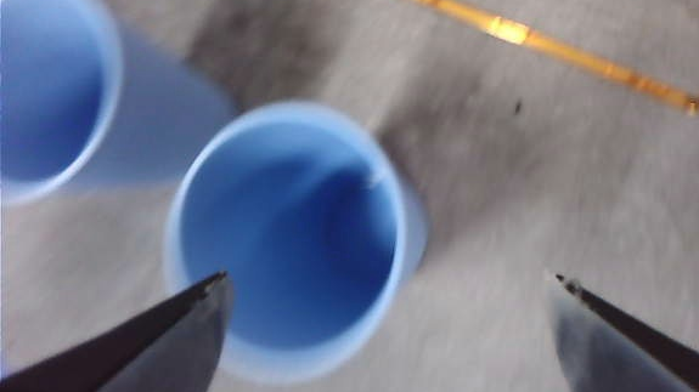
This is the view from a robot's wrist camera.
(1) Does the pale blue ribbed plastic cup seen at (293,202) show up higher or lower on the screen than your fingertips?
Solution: higher
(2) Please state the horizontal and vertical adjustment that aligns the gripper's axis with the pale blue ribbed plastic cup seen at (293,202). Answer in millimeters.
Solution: left by 49 and down by 29
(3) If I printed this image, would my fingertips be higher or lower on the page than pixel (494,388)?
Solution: higher
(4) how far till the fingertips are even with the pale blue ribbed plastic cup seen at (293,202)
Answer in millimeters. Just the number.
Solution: 120
